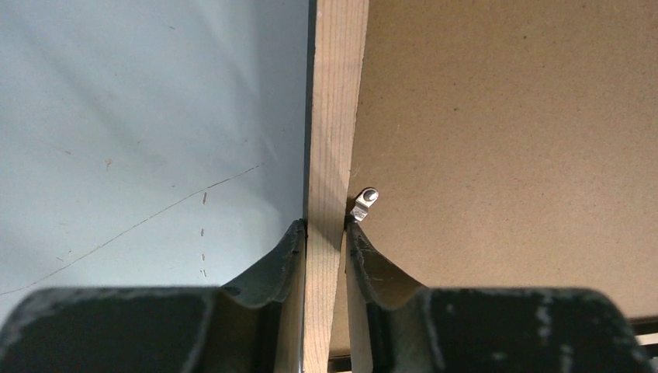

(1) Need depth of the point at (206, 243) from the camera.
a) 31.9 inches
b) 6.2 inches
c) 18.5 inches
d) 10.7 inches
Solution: b)
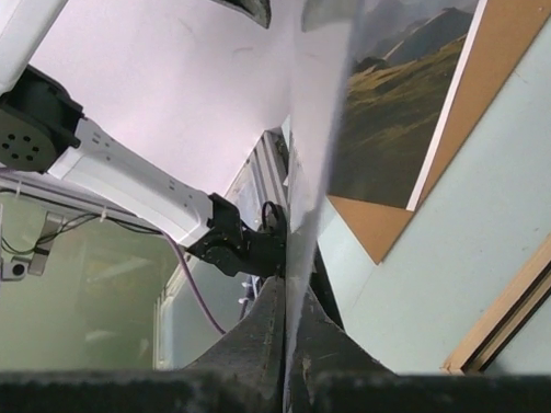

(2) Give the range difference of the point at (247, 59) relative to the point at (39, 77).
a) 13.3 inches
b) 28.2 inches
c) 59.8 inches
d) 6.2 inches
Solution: a)
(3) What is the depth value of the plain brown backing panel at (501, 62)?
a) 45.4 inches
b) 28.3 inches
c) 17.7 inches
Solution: c)
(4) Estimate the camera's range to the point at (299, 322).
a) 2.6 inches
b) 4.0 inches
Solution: b)
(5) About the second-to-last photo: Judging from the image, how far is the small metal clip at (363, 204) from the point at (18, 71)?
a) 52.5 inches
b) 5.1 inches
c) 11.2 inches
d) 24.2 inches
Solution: b)
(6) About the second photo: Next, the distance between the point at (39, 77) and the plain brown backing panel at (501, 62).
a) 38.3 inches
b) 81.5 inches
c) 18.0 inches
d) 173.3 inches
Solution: c)
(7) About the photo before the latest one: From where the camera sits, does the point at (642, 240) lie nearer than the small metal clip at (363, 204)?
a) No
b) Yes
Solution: a)
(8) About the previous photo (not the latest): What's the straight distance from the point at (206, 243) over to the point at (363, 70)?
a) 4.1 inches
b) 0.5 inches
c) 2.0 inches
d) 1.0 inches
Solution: a)
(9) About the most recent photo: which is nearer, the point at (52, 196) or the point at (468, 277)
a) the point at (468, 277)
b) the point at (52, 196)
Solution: a)
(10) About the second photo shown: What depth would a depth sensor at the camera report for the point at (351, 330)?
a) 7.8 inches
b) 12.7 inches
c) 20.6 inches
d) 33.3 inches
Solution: c)
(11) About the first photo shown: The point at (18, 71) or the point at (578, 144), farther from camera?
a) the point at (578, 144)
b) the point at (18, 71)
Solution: a)
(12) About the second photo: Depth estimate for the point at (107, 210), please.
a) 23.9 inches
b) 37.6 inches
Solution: b)
